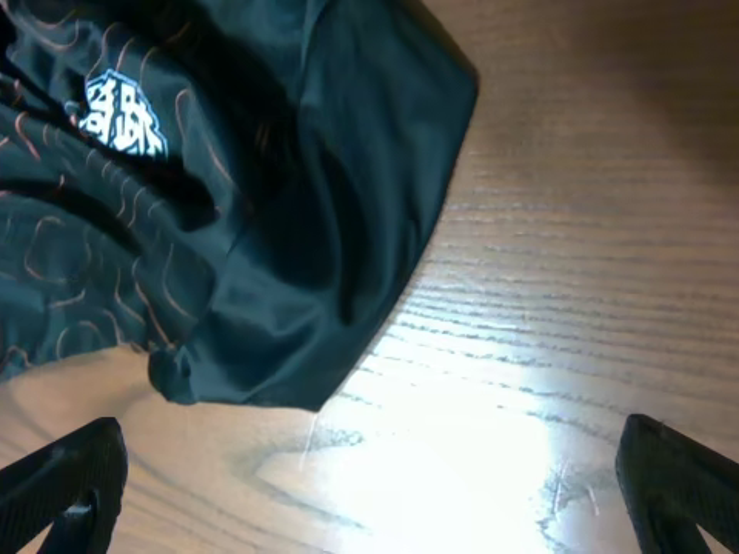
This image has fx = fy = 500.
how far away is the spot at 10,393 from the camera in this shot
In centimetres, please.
The depth is 32.4 centimetres.
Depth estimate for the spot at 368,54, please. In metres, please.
It's about 0.181 metres away.
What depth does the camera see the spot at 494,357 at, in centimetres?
Looks like 19.6 centimetres.
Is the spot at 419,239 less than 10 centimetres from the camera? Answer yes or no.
no
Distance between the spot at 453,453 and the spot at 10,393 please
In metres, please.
Looks like 0.294 metres.
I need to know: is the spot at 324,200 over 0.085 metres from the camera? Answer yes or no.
yes
